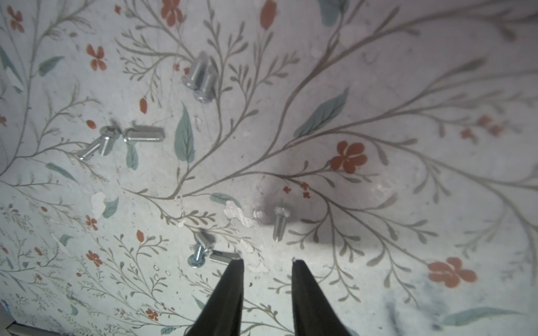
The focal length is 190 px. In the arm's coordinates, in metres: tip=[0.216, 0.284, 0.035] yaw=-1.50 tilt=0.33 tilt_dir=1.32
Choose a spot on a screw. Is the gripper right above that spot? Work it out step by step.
Screw: pixel (199, 64)
Going straight down, the gripper lands at: (279, 239)
Offset right in the image: about -0.042 m
Offset up in the image: about 0.091 m
Image right, in the arm's axes = (cos(yaw), sin(yaw)) = (cos(-1.50), sin(-1.50)) = (0.071, -0.997)
Image up, in the arm's axes = (-sin(yaw), cos(yaw)) = (0.997, 0.071)
Move = offset right * image right + offset up * image up = -0.042 * (0.071, -0.997) + 0.091 * (0.997, 0.071) = (0.088, 0.048) m
New position = tip + move = (0.216, 0.284) + (0.088, 0.048) = (0.304, 0.332) m
Length of the move = sqrt(0.088^2 + 0.048^2) = 0.100 m
Lined up (within 0.02 m)? 0.100 >= 0.02, so no
